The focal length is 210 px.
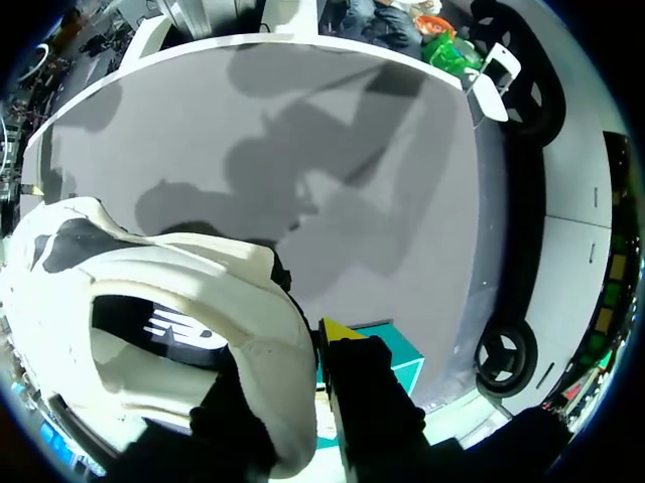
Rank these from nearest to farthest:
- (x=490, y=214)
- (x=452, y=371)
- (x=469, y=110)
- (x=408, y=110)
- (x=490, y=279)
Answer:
(x=408, y=110)
(x=469, y=110)
(x=490, y=214)
(x=490, y=279)
(x=452, y=371)

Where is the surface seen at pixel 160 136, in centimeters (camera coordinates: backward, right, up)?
(-29.6, -29.6, 20.0)

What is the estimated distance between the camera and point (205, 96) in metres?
0.30

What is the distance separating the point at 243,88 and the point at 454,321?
78.5 cm

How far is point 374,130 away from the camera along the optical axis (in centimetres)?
36.7

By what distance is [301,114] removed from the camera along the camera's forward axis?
0.34 m

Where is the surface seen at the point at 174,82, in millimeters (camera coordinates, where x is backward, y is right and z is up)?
(-276, -289, 328)

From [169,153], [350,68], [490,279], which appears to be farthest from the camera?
[490,279]

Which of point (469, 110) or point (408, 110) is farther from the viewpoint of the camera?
point (469, 110)

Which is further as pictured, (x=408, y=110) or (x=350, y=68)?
(x=408, y=110)

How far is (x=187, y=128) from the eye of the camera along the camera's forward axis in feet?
1.00

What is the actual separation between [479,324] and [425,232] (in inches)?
83.77

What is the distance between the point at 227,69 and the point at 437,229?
22.41 inches

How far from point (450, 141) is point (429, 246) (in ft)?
0.88

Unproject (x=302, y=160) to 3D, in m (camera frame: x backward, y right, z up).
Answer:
(-0.356, -0.020, 0.139)

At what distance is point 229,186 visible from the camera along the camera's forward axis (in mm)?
341

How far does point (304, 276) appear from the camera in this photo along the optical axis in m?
0.39

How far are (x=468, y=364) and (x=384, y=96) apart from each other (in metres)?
2.87

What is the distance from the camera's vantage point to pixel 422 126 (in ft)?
1.26

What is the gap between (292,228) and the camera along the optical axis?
1.223 ft

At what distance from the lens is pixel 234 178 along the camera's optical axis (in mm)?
340

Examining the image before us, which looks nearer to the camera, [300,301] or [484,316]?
[300,301]

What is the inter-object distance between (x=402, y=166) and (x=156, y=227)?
49.8cm
